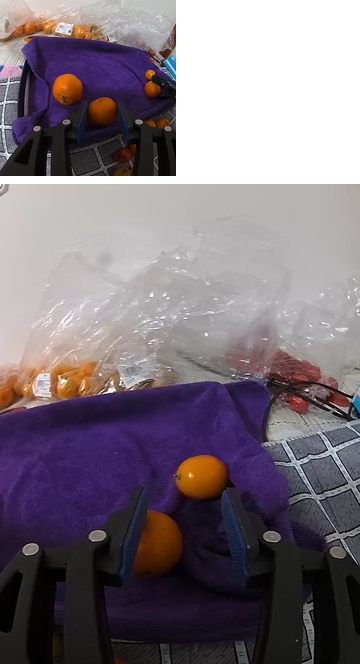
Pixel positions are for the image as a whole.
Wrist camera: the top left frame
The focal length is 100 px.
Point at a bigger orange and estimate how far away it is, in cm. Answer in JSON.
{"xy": [67, 89], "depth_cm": 11.6}
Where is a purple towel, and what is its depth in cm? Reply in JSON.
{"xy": [97, 65], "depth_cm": 22.6}
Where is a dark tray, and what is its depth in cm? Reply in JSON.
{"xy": [22, 88], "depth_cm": 10.1}
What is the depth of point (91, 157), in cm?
9.8
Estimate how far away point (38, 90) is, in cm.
13.0
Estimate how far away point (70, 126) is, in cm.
7.2
